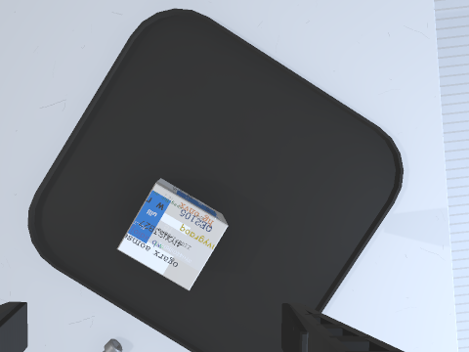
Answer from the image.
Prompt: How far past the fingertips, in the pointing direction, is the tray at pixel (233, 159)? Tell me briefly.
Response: Around 9.4 in to go.

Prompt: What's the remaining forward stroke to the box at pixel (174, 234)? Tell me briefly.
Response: Something like 7.1 in.

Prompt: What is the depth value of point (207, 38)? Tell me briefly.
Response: Close to 13.9 in.

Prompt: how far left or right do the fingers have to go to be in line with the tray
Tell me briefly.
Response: Approximately 2.0 in right.

